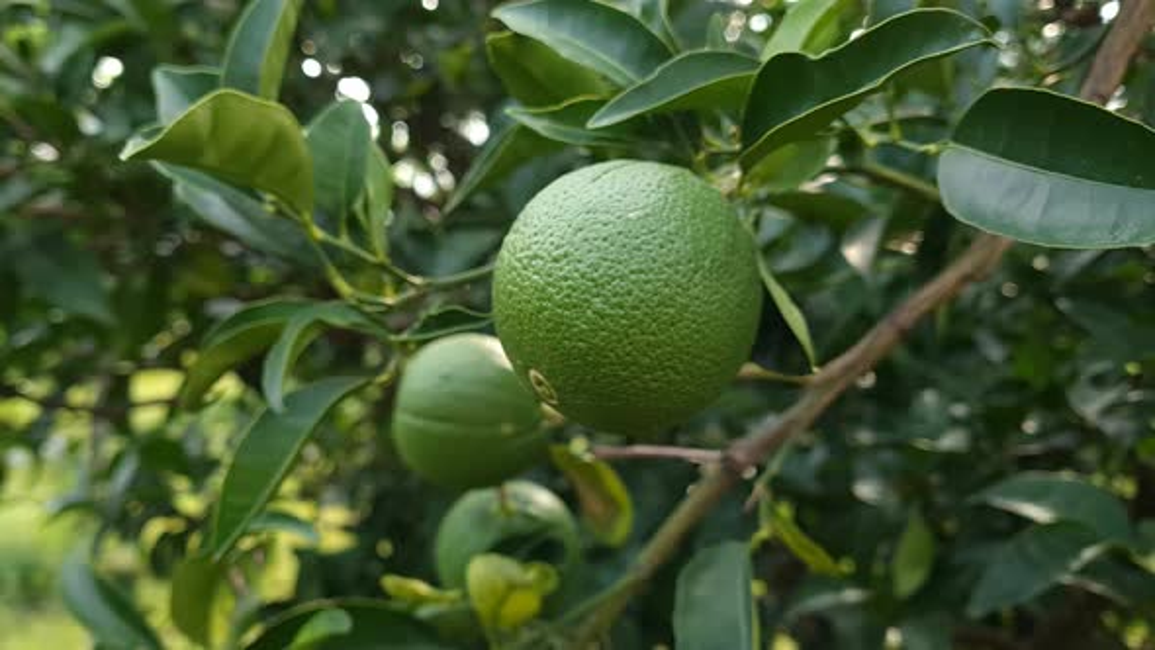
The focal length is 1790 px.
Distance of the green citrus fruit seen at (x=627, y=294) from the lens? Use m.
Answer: 0.449 m
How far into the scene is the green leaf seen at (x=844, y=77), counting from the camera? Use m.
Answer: 0.451 m
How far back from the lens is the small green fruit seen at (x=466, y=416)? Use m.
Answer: 0.575 m
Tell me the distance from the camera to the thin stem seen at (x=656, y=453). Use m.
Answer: 0.554 m
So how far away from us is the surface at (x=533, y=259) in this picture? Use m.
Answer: 0.455 m
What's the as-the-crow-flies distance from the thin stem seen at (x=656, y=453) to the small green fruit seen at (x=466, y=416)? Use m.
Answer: 0.064 m
